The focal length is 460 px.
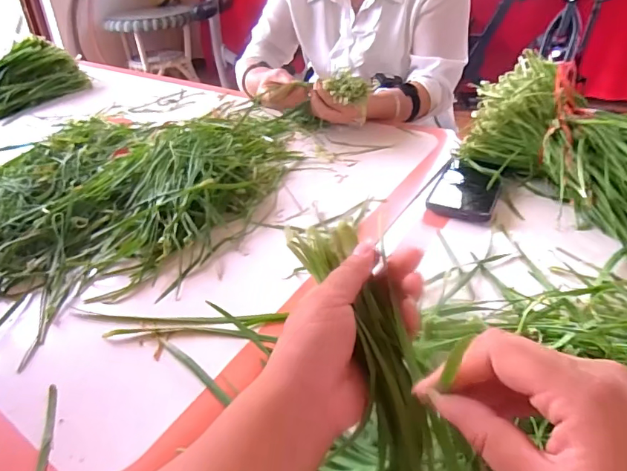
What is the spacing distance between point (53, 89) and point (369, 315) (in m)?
1.076

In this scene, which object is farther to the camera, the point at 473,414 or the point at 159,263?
the point at 159,263

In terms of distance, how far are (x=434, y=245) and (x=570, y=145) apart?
0.226 meters

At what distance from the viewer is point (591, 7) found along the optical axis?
232.5cm

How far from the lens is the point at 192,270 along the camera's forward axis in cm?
53.1

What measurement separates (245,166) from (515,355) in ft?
1.719

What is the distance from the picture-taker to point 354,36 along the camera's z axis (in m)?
0.979

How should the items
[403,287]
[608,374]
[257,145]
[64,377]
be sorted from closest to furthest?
[608,374] → [403,287] → [64,377] → [257,145]

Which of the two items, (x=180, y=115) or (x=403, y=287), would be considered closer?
(x=403, y=287)

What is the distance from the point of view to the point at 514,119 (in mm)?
666

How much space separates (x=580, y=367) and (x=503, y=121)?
0.526 metres

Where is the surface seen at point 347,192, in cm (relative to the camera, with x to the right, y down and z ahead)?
(4.7, -6.3, 67.2)

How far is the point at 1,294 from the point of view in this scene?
51.4cm

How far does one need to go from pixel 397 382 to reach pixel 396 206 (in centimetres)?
35.4

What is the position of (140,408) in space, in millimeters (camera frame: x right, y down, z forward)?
(-148, 147, 394)

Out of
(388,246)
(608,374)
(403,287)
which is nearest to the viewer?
(608,374)

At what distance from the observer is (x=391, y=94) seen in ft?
2.922

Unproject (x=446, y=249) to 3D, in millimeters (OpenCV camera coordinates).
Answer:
(151, 15, 557)

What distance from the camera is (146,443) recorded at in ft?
1.223

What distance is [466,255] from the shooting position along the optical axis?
55.0 centimetres

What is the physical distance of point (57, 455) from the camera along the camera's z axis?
361 millimetres

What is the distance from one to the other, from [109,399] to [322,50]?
2.844 ft
